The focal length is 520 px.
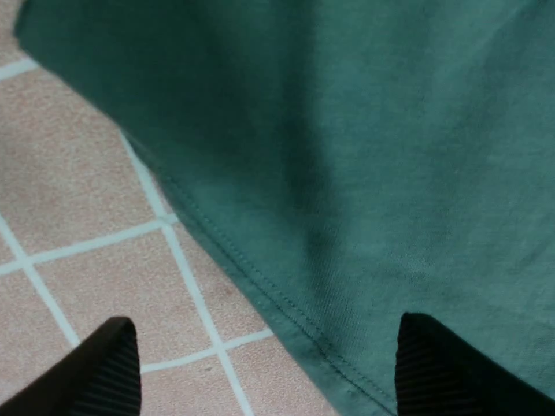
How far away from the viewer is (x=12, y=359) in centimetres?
15.6

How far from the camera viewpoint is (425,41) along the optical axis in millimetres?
126

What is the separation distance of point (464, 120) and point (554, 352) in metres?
0.087

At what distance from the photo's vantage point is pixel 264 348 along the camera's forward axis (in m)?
0.167

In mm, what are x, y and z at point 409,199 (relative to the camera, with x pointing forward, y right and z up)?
(142, 35, 2)

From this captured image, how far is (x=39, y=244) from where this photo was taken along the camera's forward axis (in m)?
0.140

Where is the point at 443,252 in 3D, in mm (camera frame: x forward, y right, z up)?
(151, 47, -13)

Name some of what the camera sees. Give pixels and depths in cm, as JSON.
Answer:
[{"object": "hem", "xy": [270, 294], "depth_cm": 14.9}]

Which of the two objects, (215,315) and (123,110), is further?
(215,315)

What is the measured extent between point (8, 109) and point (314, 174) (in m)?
0.076

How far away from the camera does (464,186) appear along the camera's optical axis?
14.4 centimetres

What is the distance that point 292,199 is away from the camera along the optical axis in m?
0.137

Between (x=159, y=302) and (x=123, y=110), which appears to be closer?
(x=123, y=110)

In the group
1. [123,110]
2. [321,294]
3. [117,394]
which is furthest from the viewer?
[321,294]

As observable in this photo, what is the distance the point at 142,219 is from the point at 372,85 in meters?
0.069

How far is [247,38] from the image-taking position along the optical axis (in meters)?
0.118

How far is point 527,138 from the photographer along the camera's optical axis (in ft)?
0.461

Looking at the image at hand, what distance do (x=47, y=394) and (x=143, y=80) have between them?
6.8 centimetres
